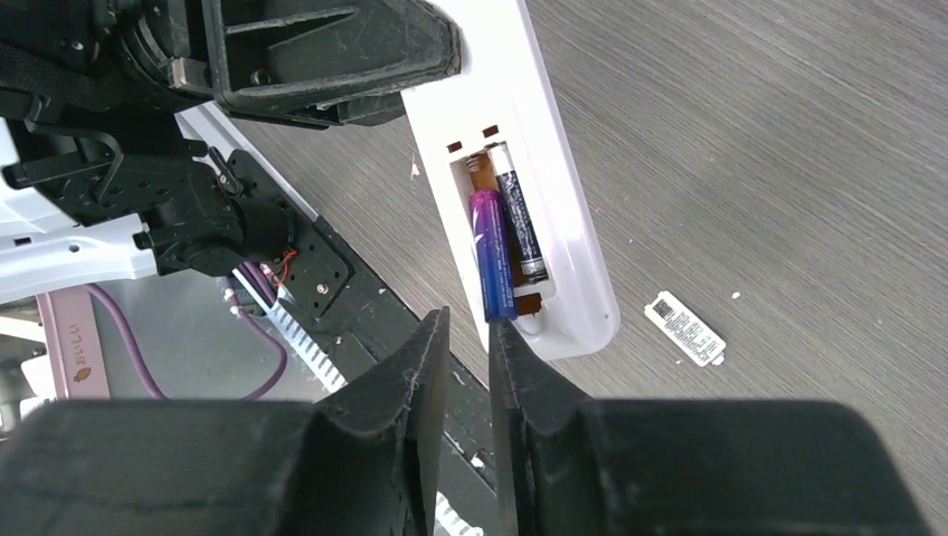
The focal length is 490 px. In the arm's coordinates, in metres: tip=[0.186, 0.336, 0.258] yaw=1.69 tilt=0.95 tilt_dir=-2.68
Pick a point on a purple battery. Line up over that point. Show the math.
Purple battery: pixel (489, 255)
Where the gripper would land: (607, 289)
Offset right in the picture ≈ 0.004 m
Offset up in the picture ≈ 0.022 m
Picture right, in the arm's axes = (cos(yaw), sin(yaw)) = (cos(1.69), sin(1.69)) = (-0.119, 0.993)
Picture up, in the arm's axes = (-sin(yaw), cos(yaw)) = (-0.993, -0.119)
Move = offset right · picture right + offset up · picture up = 0.004 · (-0.119, 0.993) + 0.022 · (-0.993, -0.119) = (-0.022, 0.001) m
Target = tip + move = (0.186, 0.336) + (-0.022, 0.001) = (0.164, 0.337) m
Length of the move = √((-0.022)² + 0.001²) = 0.022 m
Lined up before moving (within 0.02 m)? 0.022 ≥ 0.02, so no
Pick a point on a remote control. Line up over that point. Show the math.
Remote control: pixel (525, 179)
Where the gripper would land: (607, 289)
Offset right in the picture ≈ 0.016 m (measured in the arm's xy plane; from this camera angle, the point appears left of the landing spot)
Offset up in the picture ≈ 0.045 m
Picture right, in the arm's axes = (cos(yaw), sin(yaw)) = (cos(1.69), sin(1.69)) = (-0.119, 0.993)
Picture up, in the arm's axes = (-sin(yaw), cos(yaw)) = (-0.993, -0.119)
Move = offset right · picture right + offset up · picture up = 0.016 · (-0.119, 0.993) + 0.045 · (-0.993, -0.119) = (-0.047, 0.011) m
Target = tip + move = (0.186, 0.336) + (-0.047, 0.011) = (0.139, 0.347) m
Length of the move = √((-0.047)² + 0.011²) = 0.048 m
Lined up before moving (within 0.02 m)? 0.048 ≥ 0.02, so no
